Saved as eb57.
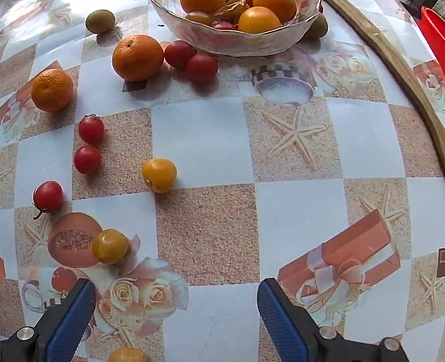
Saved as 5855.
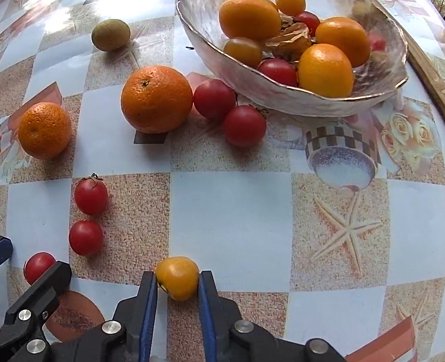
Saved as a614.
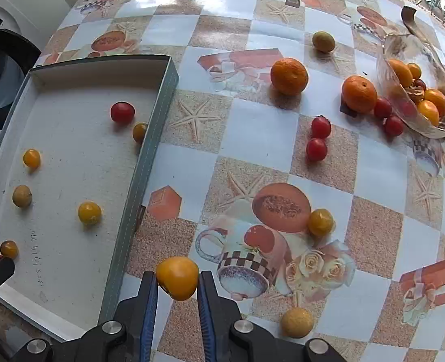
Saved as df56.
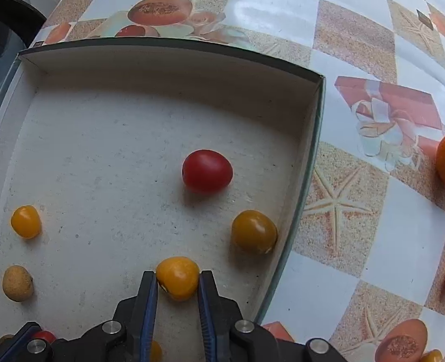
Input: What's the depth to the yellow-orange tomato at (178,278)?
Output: 10.8 cm
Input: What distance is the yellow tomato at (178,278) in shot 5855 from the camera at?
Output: 10.9 cm
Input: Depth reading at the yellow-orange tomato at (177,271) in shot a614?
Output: 10.9 cm
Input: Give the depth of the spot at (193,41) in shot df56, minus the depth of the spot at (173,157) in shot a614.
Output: -11.7 cm
